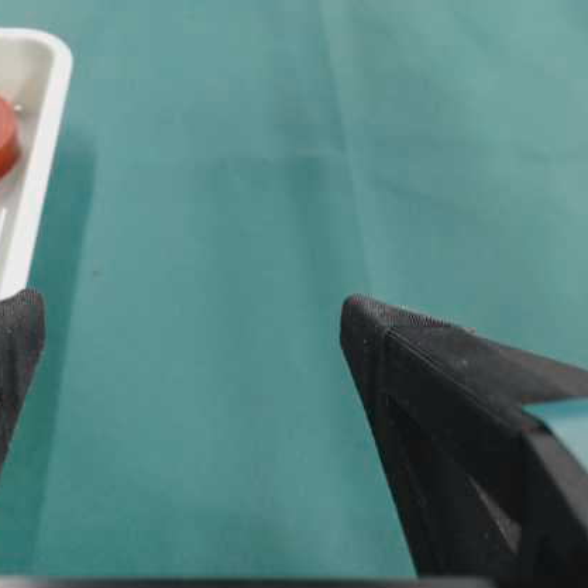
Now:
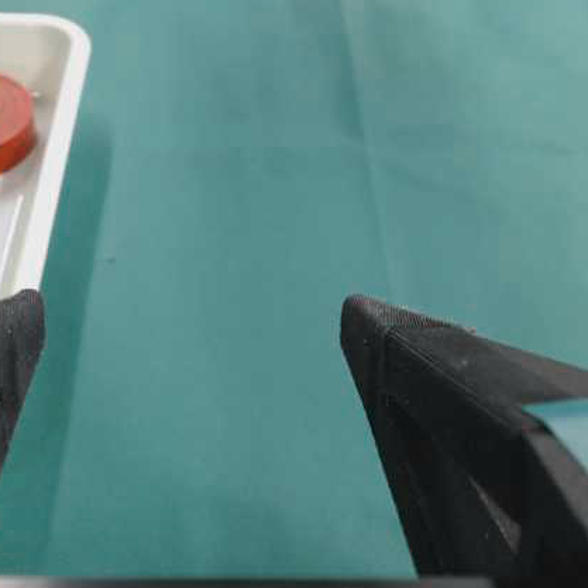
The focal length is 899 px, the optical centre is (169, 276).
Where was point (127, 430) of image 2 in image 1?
[113, 442]
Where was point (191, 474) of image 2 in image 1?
[177, 485]
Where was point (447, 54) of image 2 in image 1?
[428, 63]
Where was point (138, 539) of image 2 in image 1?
[125, 551]
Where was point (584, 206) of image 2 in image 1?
[566, 212]
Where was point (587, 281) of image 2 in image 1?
[570, 286]
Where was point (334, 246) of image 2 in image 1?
[319, 254]
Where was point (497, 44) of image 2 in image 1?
[477, 52]
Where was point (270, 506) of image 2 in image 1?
[257, 516]
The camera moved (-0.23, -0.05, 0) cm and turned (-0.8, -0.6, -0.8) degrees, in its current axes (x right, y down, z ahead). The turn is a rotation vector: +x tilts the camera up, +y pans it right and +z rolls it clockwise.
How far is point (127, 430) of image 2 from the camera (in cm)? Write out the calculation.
Same point in image 1: (113, 442)
Lens distortion: small
Without the rotation = (113, 442) rotated by (0.8, 0.6, 0.8) degrees = (120, 428)
Shift in x = 120 - 127 = -7 px, too small to triangulate
Depth by eye ≈ 35.7 cm
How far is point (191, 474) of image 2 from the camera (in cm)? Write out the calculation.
Same point in image 1: (177, 485)
Lens distortion: small
Without the rotation = (177, 485) rotated by (0.8, 0.6, 0.8) degrees = (184, 472)
Shift in x = 184 - 191 = -7 px, too small to triangulate
Depth by eye ≈ 34.3 cm
